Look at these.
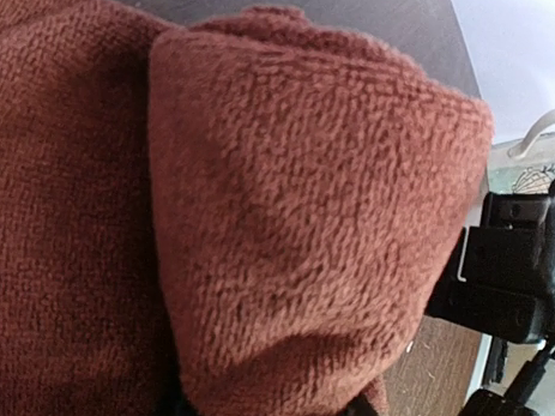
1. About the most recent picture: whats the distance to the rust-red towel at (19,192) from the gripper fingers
0.073 m
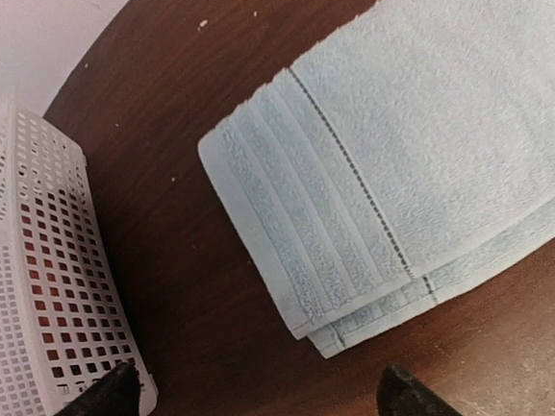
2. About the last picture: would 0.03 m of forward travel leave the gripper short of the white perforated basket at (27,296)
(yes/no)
Yes
